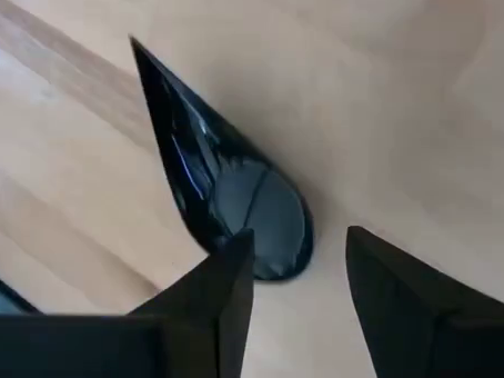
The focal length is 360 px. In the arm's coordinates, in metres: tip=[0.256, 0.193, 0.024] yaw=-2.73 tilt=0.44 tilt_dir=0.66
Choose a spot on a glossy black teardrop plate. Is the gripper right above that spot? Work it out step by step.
Glossy black teardrop plate: at (234, 194)
Spot straight below the gripper: (324, 195)
Error right in the image ≈ -0.030 m
Error up in the image ≈ 0.000 m
Image right, in the arm's axes = (cos(yaw), sin(yaw)) = (cos(-2.73), sin(-2.73)) = (-0.916, -0.400)
Image up, in the arm's axes = (-sin(yaw), cos(yaw)) = (0.400, -0.916)
Move = error right × image right + error up × image up = -0.030 × (-0.916, -0.400) + 0.000 × (0.400, -0.916) = (0.027, 0.012) m
Goal = tip + move = (0.256, 0.193) + (0.027, 0.012) = (0.283, 0.205) m
Length of the move = √(0.027² + 0.012²) = 0.030 m
Lined up (within 0.02 m)? 0.030 ≥ 0.02, so no
